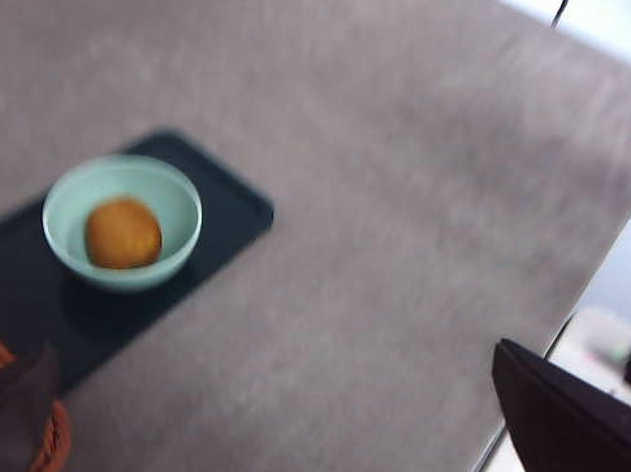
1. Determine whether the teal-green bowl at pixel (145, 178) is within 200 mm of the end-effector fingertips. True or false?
false
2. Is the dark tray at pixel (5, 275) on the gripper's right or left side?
left
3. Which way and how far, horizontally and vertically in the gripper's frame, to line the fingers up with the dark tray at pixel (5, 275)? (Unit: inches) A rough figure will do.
9 in to the left and 6 in down
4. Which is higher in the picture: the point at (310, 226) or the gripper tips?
the point at (310, 226)
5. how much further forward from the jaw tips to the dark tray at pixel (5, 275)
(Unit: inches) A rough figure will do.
13 in
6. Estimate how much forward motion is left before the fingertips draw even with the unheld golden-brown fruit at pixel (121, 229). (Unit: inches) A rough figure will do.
13 in
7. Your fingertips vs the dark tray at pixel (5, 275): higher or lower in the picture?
lower
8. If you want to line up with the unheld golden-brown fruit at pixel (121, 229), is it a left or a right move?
left
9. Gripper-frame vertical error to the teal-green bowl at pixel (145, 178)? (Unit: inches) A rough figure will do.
3 in down
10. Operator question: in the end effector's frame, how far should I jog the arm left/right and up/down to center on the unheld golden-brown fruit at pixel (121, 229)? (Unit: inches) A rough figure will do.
5 in to the left and 4 in down
